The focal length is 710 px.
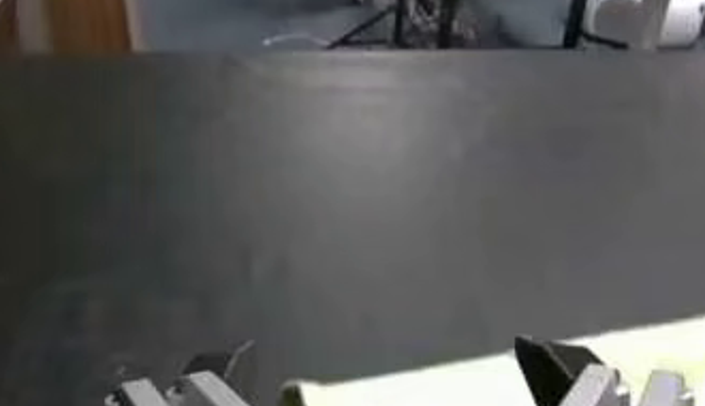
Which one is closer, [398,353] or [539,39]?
[398,353]

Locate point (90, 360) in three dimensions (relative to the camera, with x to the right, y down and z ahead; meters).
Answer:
(-0.114, 0.068, 0.307)

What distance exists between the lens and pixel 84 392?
0.293 m

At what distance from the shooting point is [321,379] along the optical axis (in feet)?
1.005

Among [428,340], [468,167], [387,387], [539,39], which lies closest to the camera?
[387,387]

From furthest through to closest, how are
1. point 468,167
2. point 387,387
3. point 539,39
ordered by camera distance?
point 539,39 → point 468,167 → point 387,387

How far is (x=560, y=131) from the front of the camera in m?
0.507

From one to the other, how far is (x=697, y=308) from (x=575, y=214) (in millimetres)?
90

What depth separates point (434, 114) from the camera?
51.5 cm

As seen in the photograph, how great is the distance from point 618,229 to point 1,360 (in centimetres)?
33.0

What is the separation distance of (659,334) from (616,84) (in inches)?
12.25

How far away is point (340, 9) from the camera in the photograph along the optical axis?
3.080 meters

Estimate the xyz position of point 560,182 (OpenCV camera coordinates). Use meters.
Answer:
(0.134, -0.013, 0.450)

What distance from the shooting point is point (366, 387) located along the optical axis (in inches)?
11.28

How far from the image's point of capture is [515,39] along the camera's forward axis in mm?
2880

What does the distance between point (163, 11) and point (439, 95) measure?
2.664 metres

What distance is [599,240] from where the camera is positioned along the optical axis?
402mm

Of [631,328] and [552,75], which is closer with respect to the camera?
[631,328]

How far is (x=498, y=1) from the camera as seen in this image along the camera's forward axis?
328.3 cm

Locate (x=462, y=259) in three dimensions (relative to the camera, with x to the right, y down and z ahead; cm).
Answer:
(6.0, 3.0, 38.1)

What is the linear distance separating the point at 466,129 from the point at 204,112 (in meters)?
0.187

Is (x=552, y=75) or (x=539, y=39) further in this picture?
(x=539, y=39)

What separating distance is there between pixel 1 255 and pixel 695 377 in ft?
1.113
